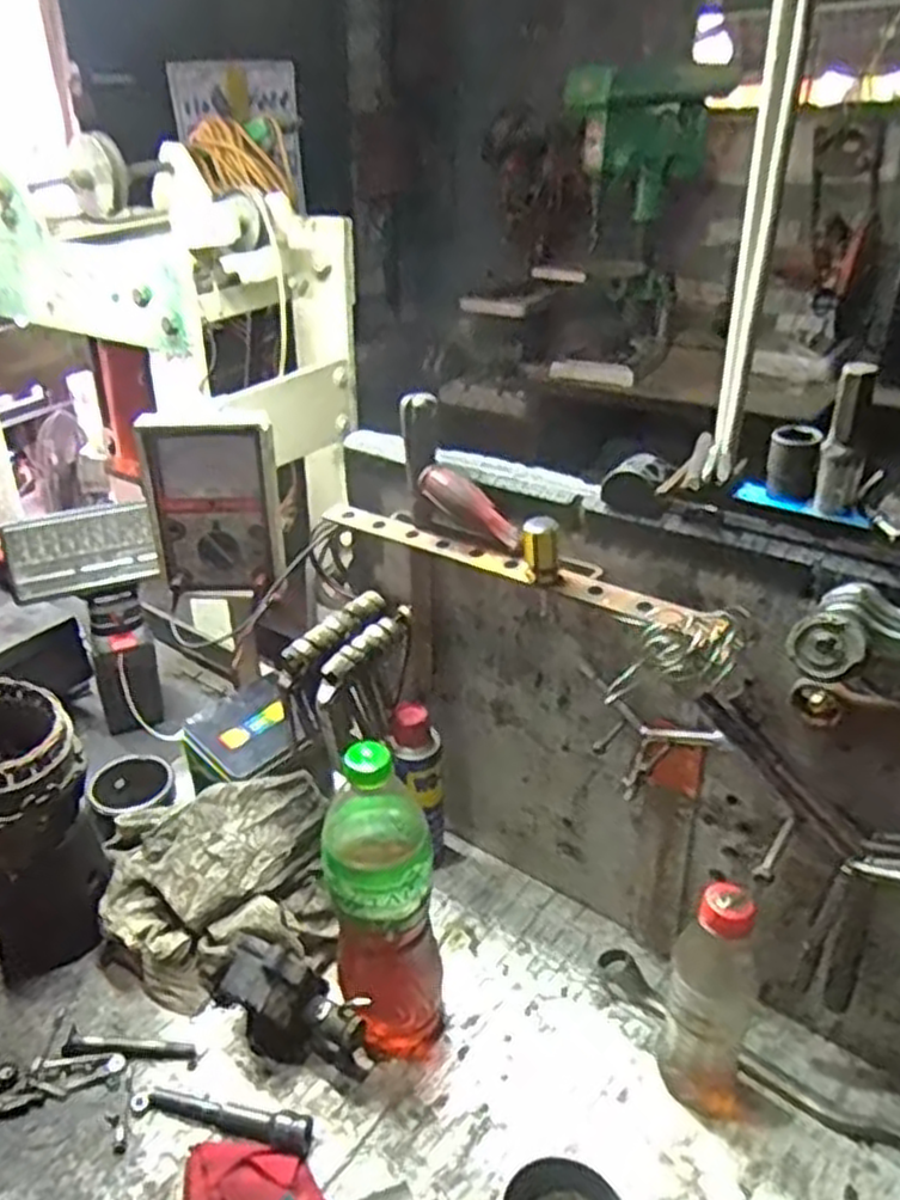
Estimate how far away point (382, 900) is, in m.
0.617
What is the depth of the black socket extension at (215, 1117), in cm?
64.7
